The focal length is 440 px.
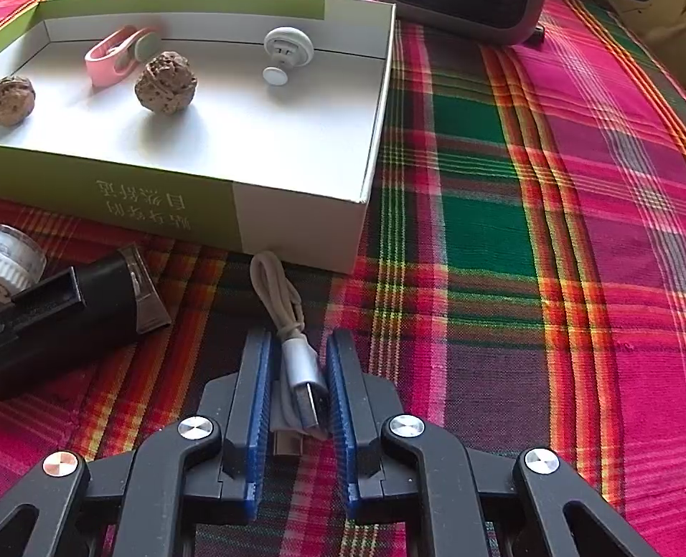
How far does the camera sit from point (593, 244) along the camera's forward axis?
165mm

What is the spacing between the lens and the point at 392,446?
0.076 meters

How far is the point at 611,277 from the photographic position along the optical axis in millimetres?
157

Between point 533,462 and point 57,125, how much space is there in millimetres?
234

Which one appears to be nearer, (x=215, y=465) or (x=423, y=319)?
(x=215, y=465)

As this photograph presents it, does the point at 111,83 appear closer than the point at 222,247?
No

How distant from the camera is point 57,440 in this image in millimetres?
106

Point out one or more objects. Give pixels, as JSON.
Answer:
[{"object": "USB cable", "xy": [297, 359]}]

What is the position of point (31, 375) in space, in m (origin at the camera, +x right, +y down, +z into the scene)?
(-0.091, 0.032, 0.106)

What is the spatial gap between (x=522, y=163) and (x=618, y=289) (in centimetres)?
7.3

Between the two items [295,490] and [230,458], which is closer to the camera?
[230,458]

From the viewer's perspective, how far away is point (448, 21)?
0.245 metres

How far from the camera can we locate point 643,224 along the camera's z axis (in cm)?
17.6

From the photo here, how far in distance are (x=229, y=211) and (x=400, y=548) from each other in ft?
0.357

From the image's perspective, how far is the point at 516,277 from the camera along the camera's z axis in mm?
153

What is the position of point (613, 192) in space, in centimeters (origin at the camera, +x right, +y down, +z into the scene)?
(13.5, -3.8, 18.6)

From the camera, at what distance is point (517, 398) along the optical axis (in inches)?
5.07

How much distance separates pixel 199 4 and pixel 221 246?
0.160 meters
